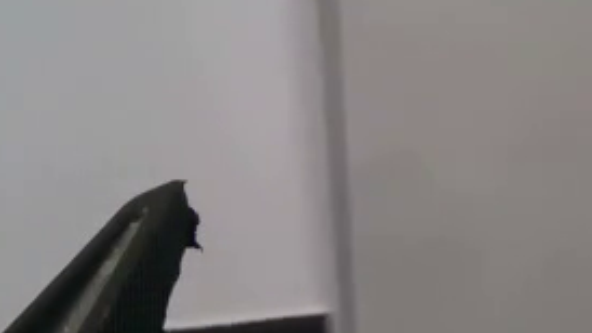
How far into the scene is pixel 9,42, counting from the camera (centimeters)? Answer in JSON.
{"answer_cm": 58.3}
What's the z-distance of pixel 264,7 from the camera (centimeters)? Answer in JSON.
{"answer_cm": 57.3}
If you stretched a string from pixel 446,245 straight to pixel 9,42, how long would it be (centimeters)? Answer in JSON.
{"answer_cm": 37.4}
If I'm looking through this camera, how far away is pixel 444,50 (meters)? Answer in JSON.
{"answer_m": 0.353}
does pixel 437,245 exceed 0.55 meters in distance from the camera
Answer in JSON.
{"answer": false}
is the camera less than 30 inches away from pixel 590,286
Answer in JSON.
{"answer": true}
